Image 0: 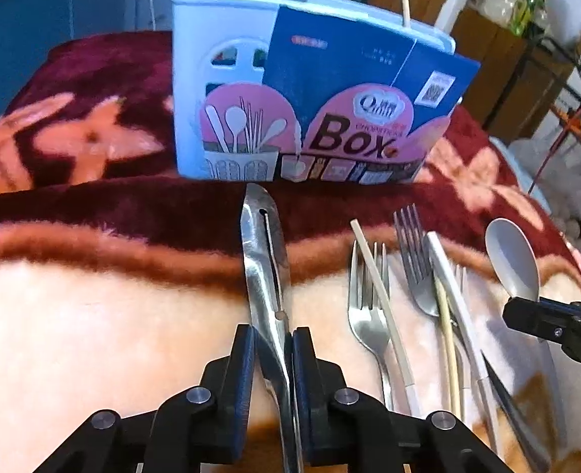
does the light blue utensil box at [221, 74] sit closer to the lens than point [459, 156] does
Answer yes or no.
yes
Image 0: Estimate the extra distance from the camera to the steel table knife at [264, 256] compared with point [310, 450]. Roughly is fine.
The steel table knife at [264, 256] is 7 cm farther back.
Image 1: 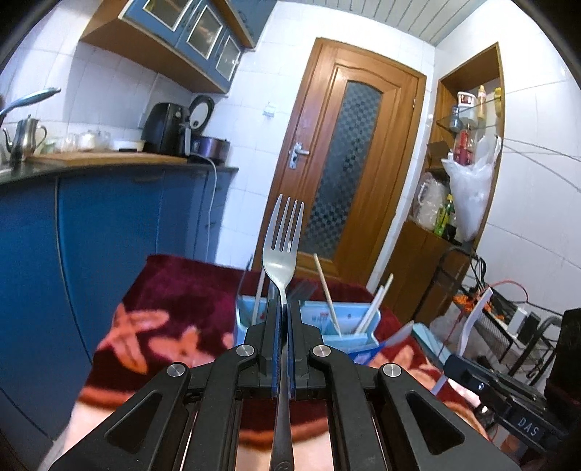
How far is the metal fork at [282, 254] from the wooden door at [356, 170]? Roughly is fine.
Close to 142 cm.
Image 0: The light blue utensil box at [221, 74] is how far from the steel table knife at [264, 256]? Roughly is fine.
Close to 9 cm.
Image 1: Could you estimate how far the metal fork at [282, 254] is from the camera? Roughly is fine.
Roughly 14 cm from the viewpoint.
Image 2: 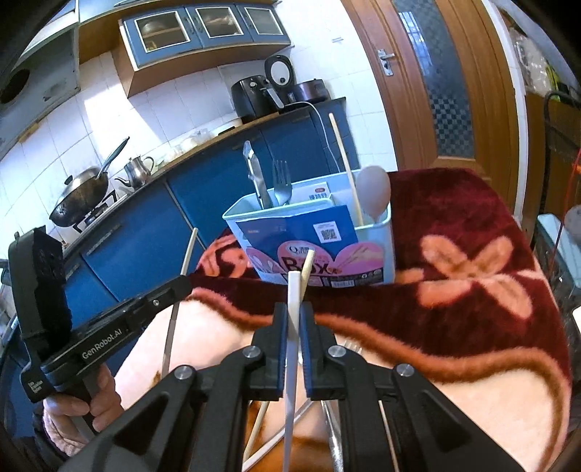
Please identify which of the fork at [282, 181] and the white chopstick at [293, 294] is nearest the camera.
Going with the white chopstick.
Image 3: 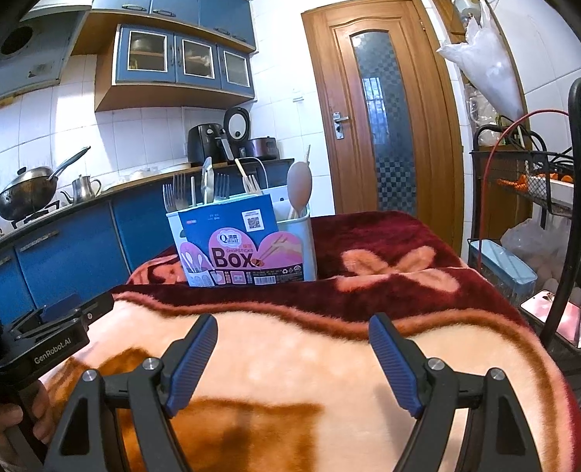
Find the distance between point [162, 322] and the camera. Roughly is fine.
Maybe 23 cm.
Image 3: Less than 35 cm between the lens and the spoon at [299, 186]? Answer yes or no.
yes
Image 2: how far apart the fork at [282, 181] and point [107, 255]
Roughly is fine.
My estimate is 64 cm.
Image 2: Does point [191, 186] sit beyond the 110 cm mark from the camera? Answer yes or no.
no
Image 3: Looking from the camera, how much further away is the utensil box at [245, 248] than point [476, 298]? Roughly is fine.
The utensil box at [245, 248] is farther by 9 cm.
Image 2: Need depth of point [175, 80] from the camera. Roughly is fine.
The camera is 89 cm from point [175, 80].
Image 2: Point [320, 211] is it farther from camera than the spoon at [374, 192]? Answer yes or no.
yes
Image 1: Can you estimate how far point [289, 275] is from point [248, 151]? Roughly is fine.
Somewhere around 147 cm.
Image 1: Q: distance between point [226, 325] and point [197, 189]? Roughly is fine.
It's about 88 cm.
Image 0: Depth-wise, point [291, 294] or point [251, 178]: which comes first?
Point [291, 294], by the look of it.
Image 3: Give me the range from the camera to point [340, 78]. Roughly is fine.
Roughly 125 cm.
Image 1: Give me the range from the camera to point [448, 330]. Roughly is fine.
Maybe 52 cm.
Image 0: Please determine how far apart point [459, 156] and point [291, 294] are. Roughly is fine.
They're about 27 cm apart.
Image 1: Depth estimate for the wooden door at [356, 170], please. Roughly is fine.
Around 137 cm.
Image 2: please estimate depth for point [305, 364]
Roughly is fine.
8 cm from the camera.
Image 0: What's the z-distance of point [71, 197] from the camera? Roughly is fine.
Estimated at 15 cm.
